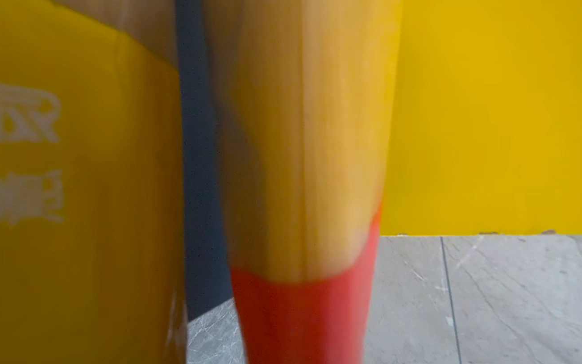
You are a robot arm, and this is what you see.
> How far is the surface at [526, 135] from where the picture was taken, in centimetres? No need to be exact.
12 centimetres
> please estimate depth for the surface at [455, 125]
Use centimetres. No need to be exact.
13 centimetres
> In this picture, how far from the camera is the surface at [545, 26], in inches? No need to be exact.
4 inches
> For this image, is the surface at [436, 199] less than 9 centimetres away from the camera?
nope
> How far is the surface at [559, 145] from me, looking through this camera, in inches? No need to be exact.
4 inches
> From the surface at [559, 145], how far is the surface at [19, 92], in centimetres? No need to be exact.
16 centimetres
